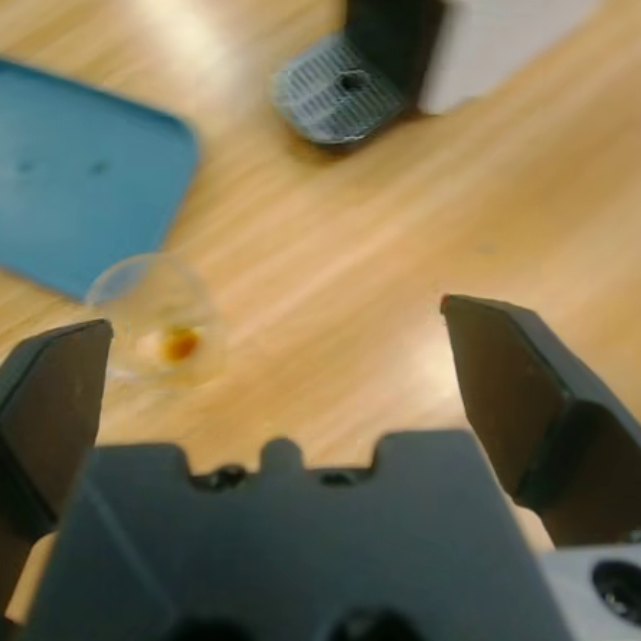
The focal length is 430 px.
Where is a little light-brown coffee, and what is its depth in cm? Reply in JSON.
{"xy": [179, 343], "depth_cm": 31.6}
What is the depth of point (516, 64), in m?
0.336
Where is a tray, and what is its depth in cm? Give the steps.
Position in the image: (41, 172)
Edges: (0, 266), (80, 85)
Size in the image = sqrt((80 - 0)**2 + (266 - 85)**2) = 198 px
Physical size ~ 16.9 cm
Depth = focal length * physical size / size in the image = 430 * 16.9 / 198 = 36.7 cm
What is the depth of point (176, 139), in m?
0.347
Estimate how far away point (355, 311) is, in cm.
31.5
